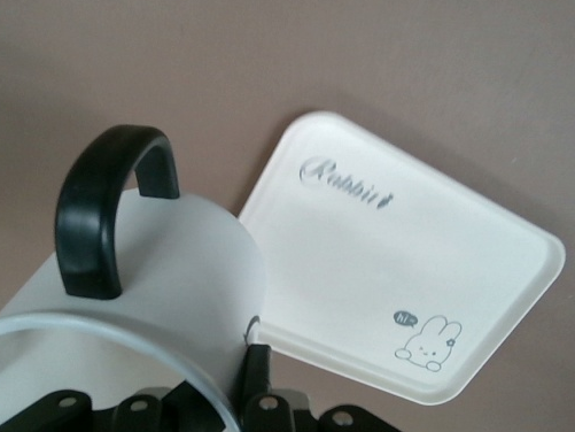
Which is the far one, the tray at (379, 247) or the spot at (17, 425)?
the tray at (379, 247)
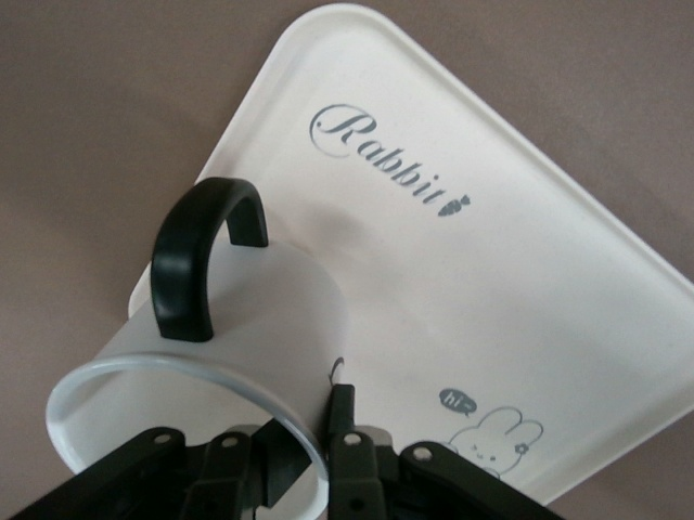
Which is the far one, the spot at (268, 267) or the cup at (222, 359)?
the spot at (268, 267)
